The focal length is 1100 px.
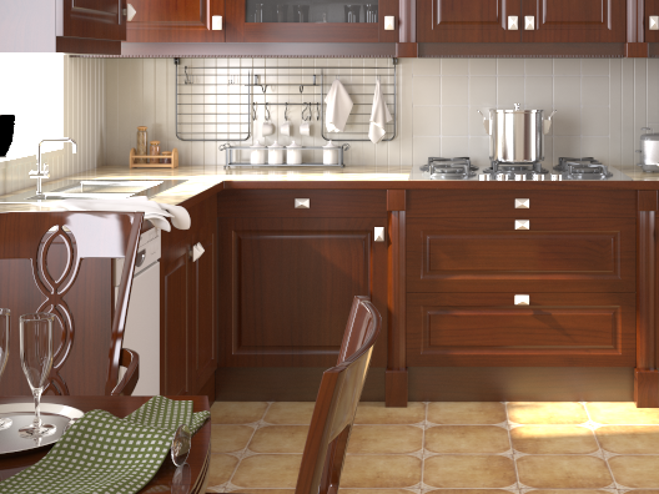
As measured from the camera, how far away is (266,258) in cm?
410

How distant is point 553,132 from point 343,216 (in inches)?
40.7

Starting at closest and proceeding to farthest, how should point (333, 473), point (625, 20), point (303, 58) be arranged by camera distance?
point (333, 473) < point (625, 20) < point (303, 58)

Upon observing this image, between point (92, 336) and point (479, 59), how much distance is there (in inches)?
86.9

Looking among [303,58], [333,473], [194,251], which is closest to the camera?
[333,473]

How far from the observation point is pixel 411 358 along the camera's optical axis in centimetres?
410

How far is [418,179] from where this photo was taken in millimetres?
3988

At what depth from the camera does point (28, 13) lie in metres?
2.79

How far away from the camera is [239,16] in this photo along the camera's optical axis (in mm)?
4082

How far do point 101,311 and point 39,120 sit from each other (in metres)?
1.51

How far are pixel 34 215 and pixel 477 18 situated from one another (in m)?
2.21

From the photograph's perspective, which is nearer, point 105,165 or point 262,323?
point 262,323

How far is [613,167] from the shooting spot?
4.34 m

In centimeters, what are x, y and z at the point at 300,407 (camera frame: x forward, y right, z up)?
(412, -10, -56)

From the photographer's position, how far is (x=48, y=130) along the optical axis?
4161 millimetres

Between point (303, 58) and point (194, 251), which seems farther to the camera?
point (303, 58)

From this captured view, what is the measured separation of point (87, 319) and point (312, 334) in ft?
4.46

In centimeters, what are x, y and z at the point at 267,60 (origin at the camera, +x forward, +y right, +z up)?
(455, -26, 77)

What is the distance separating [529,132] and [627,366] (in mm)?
918

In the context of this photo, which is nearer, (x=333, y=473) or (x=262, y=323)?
(x=333, y=473)

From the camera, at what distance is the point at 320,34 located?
406 centimetres

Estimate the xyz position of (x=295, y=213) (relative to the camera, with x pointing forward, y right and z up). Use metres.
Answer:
(4.06, -0.12, 0.12)

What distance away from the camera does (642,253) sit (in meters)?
3.93
